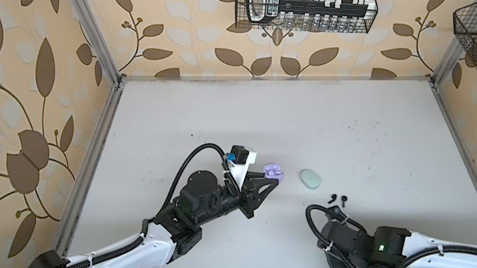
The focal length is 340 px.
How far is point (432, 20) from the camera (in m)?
1.078
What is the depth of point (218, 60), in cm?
120.2
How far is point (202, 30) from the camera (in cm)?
110.3
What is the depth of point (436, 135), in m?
1.076
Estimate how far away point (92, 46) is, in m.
1.123
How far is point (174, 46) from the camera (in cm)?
115.2
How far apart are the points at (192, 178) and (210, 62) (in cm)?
64.6
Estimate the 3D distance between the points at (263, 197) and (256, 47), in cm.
58.6
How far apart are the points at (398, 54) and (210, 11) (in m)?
0.659
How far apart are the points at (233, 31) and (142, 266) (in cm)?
77.1
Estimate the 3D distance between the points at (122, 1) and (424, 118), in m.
1.032
